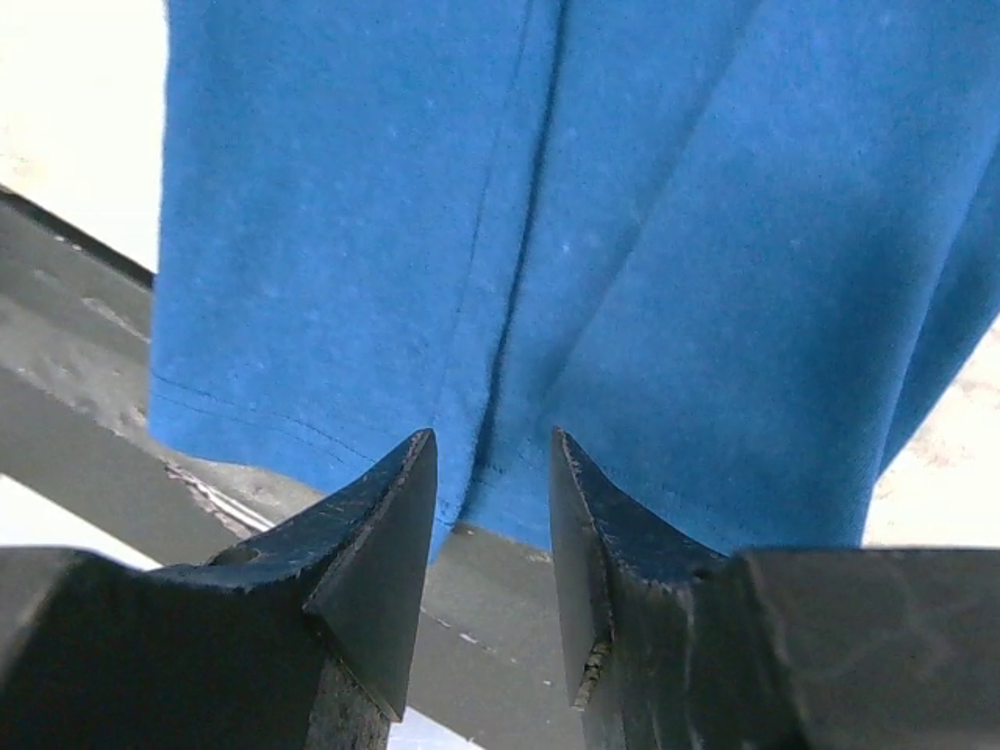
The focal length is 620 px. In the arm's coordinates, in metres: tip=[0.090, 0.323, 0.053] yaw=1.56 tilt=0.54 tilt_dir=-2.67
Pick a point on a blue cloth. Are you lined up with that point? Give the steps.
Blue cloth: at (689, 235)
Going straight down, the gripper lands at: (529, 387)
Offset right in the picture ≈ 0.040 m
Offset up in the picture ≈ 0.047 m
Picture right, in the arm's axes = (cos(yaw), sin(yaw)) = (cos(1.56), sin(1.56)) = (0.011, 1.000)
Picture up, in the arm's axes = (-sin(yaw), cos(yaw)) = (-1.000, 0.011)
Move = offset right × picture right + offset up × picture up = 0.040 × (0.011, 1.000) + 0.047 × (-1.000, 0.011) = (-0.047, 0.041) m
New position = tip + move = (0.090, 0.323) + (-0.047, 0.041) = (0.043, 0.364) m
Length of the move = √((-0.047)² + 0.041²) = 0.062 m
Lined up (within 0.02 m)? 0.062 ≥ 0.02, so no
